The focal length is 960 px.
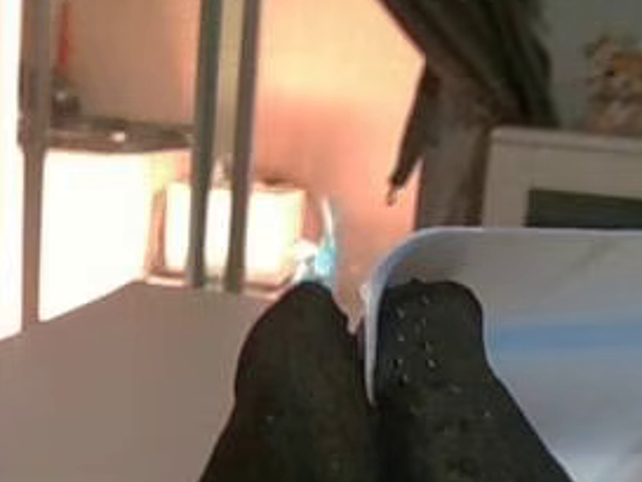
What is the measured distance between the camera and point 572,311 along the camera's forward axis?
4.39 inches

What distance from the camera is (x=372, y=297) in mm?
93

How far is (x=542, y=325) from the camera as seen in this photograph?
0.112 m

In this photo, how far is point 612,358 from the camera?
115mm

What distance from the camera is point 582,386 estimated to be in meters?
0.115

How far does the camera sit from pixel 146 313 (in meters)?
0.869

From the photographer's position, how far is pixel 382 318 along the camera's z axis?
0.292 ft

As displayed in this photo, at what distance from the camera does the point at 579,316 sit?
4.42 inches
